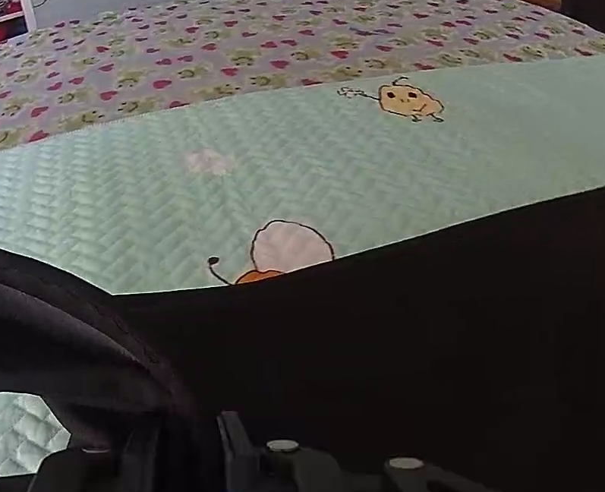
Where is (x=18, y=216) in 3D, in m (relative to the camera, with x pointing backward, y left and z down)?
(-0.456, 0.250, -0.029)

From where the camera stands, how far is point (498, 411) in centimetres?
28.0

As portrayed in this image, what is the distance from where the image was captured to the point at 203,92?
0.698 m

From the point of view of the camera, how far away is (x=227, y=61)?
0.797 meters

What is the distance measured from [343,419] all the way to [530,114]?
0.470 m

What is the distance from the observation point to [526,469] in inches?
9.83

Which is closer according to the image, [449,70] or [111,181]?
[111,181]

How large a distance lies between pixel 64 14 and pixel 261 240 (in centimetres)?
190.0

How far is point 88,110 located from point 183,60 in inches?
7.83

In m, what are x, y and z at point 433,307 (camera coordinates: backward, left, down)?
(-0.346, -0.083, 0.037)

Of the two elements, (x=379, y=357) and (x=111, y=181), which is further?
(x=111, y=181)

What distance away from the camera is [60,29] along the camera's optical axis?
1.146m

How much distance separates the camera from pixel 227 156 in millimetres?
525

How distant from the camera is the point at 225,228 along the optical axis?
0.425 metres

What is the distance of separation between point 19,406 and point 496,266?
1.051ft

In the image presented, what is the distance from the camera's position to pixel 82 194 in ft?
1.581

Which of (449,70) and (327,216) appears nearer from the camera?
(327,216)

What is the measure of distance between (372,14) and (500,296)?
2.639ft

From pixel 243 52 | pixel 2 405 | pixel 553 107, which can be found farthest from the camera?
pixel 243 52

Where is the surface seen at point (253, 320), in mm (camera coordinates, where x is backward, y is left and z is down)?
(-341, 30, 45)

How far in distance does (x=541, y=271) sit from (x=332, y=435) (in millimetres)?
200

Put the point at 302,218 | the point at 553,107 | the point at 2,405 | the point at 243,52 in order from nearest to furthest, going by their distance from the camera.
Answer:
1. the point at 2,405
2. the point at 302,218
3. the point at 553,107
4. the point at 243,52

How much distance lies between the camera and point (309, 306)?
13.74 inches
